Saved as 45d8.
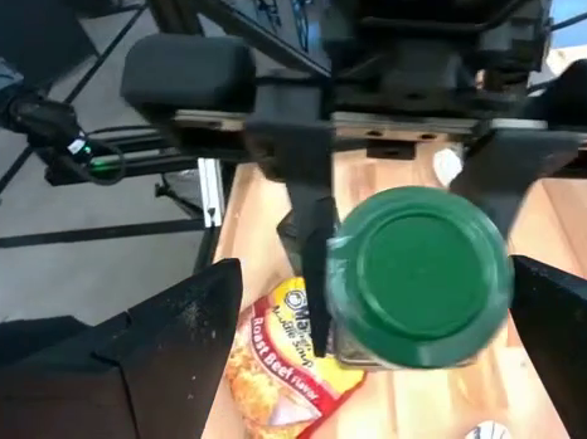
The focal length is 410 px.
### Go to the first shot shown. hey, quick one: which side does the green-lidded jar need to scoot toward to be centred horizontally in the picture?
left

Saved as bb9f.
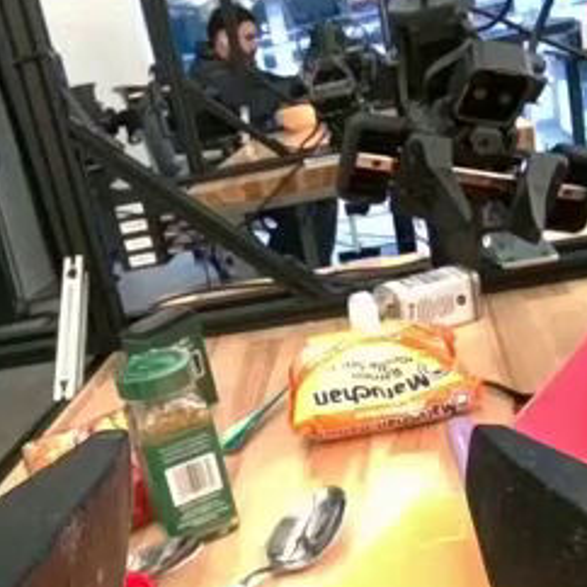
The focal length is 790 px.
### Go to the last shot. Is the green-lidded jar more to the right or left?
left

